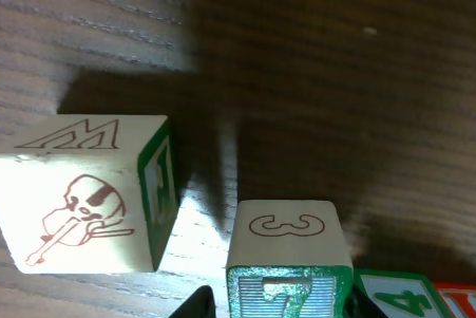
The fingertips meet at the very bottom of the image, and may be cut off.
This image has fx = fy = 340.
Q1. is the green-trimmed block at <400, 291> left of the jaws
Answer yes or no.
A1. no

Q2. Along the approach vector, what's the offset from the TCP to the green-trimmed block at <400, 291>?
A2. approximately 1.6 cm

